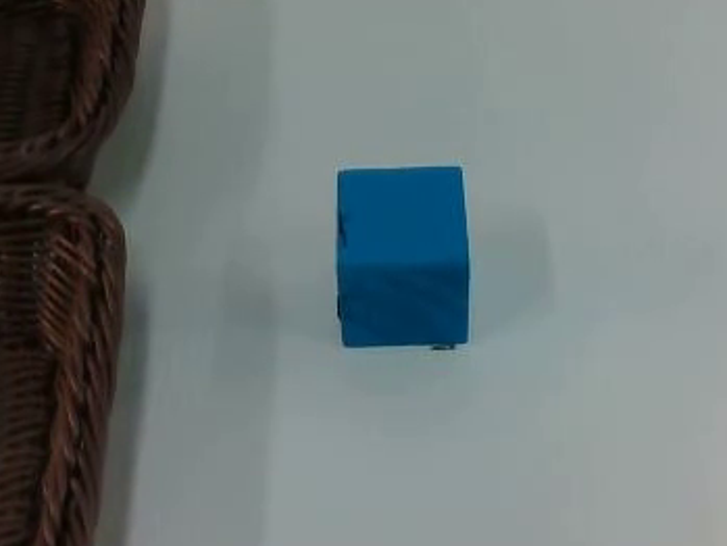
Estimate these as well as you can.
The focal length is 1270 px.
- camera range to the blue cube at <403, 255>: 453 millimeters.
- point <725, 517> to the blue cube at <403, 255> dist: 142 millimeters.
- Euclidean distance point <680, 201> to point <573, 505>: 156 millimeters.
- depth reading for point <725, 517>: 429 millimeters.
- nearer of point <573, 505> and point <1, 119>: Point <573, 505>.
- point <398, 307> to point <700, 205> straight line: 144 millimeters.
